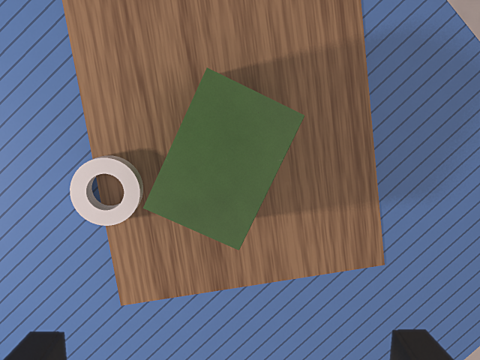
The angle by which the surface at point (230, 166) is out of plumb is 90 degrees.
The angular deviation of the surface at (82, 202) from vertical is 90 degrees.
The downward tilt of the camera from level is 80 degrees.
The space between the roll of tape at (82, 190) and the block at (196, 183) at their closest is 13 mm.
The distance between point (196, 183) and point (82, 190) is 123 mm.
